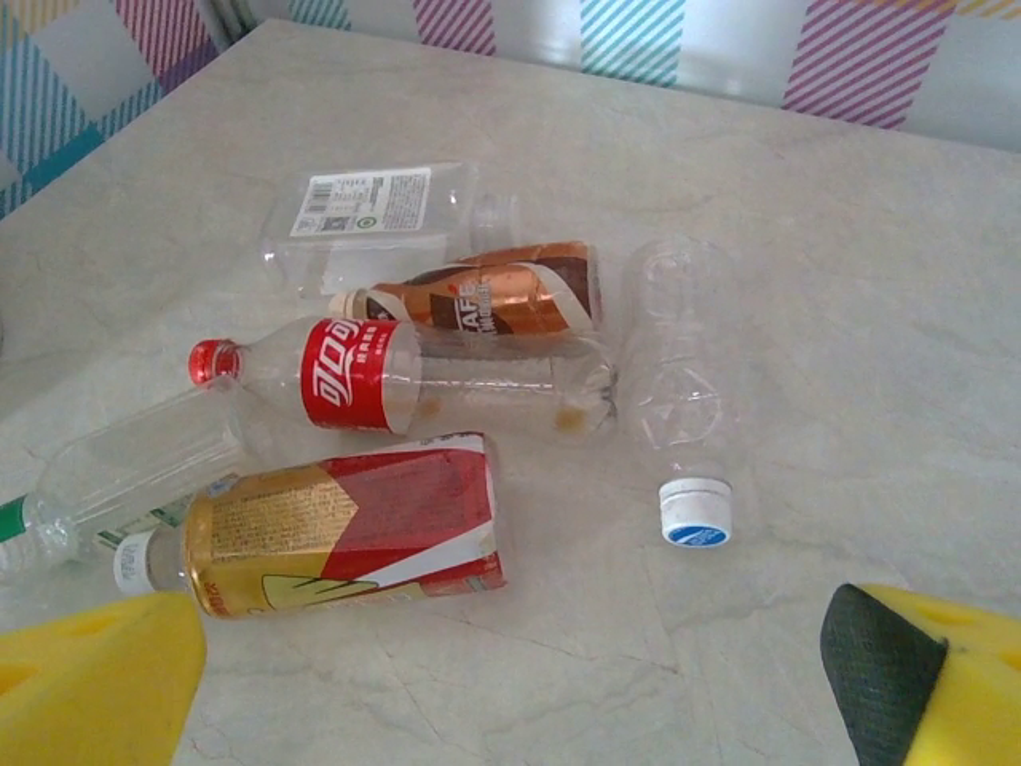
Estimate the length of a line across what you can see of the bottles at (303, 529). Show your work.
Physical span ≈ 6.1 cm
Endpoints: (295, 467), (313, 605)
Span in the image = √((313 - 295)² + (605 - 467)²) = 139 px
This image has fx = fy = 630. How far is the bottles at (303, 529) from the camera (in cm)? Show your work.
Depth = focal length × physical span / span in the image = 630 × 6.1 / 139 = 27.6 cm
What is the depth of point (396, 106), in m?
0.557
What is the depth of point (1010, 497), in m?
0.300
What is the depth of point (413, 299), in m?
0.362
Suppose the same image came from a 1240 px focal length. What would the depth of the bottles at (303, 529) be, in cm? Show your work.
Depth = focal length × physical span / span in the image = 1240 × 6.1 / 139 = 54.4 cm
